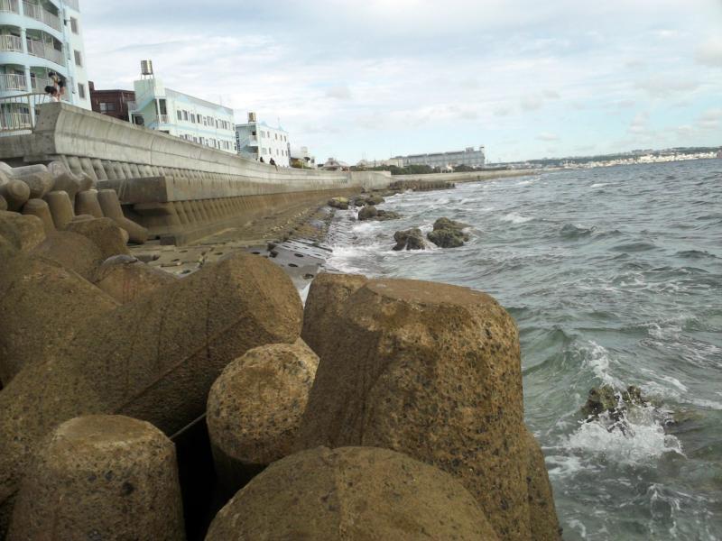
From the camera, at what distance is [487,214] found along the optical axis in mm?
30578

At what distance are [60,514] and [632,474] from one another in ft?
12.6

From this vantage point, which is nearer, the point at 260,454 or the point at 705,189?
the point at 260,454

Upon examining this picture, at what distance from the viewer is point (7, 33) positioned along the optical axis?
1254 inches

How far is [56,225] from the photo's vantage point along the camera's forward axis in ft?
29.0

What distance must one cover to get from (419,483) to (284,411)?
0.96 metres

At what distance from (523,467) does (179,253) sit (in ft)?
29.5

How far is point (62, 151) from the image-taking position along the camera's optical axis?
38.5 feet

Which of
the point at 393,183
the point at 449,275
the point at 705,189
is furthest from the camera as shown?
the point at 393,183

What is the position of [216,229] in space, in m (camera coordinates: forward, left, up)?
(14.89, 3.48, 0.99)

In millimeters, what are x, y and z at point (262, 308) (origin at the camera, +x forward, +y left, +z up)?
(2936, 469, -182)

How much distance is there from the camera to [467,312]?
2.12 meters

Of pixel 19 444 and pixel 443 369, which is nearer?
pixel 443 369

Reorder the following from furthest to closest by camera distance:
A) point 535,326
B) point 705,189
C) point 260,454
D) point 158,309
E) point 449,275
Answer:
point 705,189 > point 449,275 > point 535,326 > point 158,309 > point 260,454

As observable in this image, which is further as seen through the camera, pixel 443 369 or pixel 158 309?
pixel 158 309

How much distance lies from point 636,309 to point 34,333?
8.08 m

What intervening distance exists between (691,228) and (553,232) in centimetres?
395

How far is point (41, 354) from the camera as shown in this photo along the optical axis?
3100 mm

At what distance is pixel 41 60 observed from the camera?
33.3 m

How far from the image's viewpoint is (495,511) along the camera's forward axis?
2057mm

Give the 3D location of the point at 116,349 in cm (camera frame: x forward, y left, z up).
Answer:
(291, 115, -37)

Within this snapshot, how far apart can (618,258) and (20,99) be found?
2961cm

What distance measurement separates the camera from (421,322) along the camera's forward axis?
6.79ft
